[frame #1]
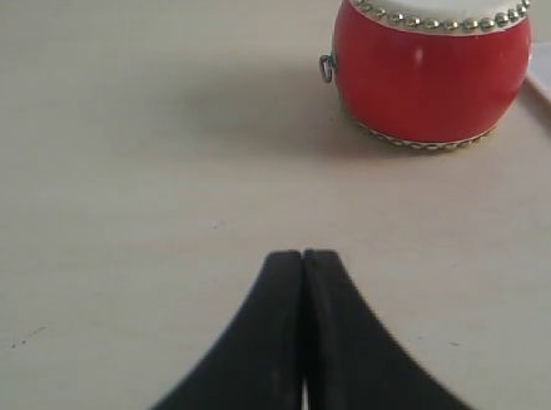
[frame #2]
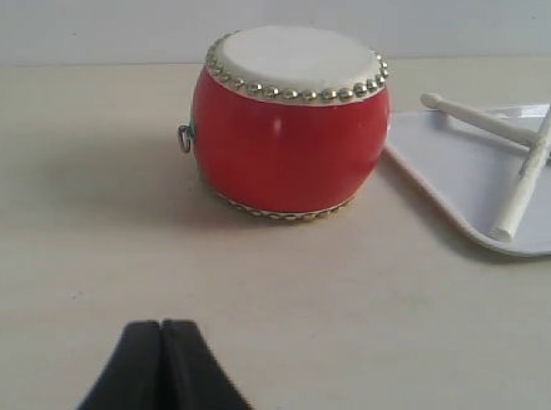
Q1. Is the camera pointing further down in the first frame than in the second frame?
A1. yes

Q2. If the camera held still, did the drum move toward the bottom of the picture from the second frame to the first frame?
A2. no

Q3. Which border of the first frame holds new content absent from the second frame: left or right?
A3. left

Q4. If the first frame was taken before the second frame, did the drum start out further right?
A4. yes

